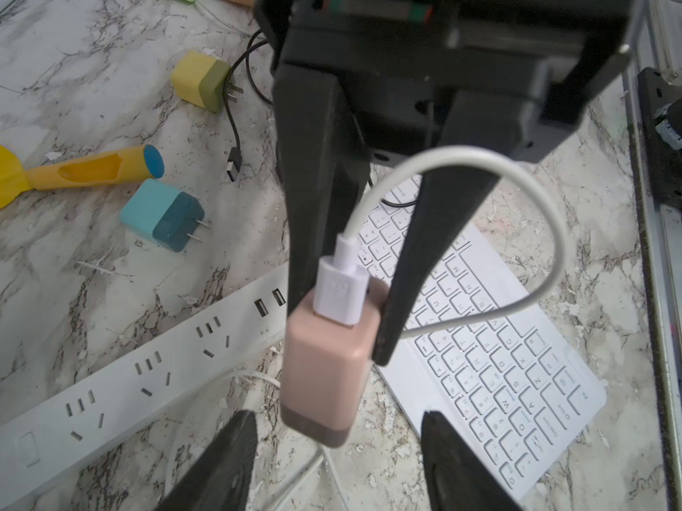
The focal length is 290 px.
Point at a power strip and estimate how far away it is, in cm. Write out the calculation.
Position in the image: (80, 422)
Edge pixels: (122, 357), (156, 417)
Size in the image = sqrt((156 - 122)^2 + (417 - 357)^2) = 69 px
Physical size: about 4.3 cm
Distance from the camera = focal length * physical size / size in the image = 290 * 4.3 / 69 = 18.1 cm
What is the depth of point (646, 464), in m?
0.22
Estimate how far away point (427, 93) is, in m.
0.07
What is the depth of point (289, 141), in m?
0.07
